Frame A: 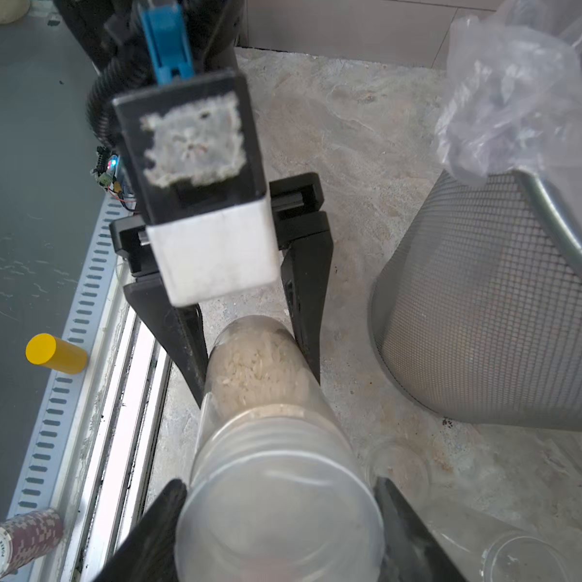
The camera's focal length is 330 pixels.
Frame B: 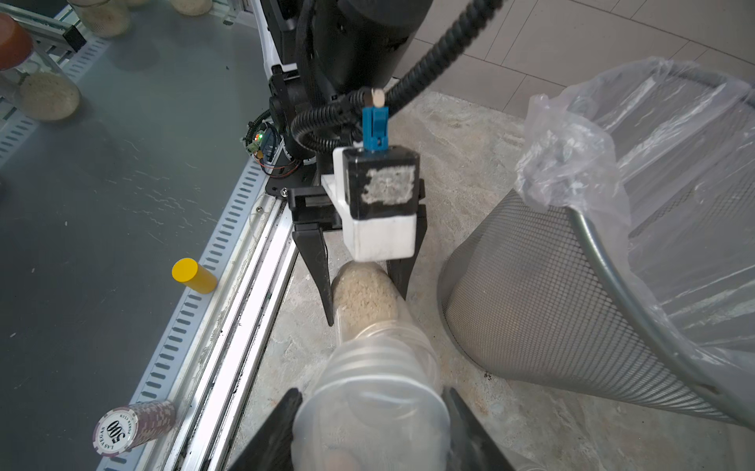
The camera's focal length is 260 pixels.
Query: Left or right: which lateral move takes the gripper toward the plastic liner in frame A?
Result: right
